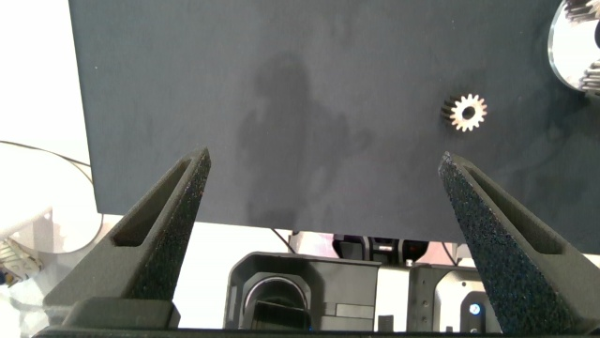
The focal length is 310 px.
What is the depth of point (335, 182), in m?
0.39
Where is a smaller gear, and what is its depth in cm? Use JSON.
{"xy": [463, 109], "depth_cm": 34.1}
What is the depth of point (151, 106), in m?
0.36
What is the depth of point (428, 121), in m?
0.37
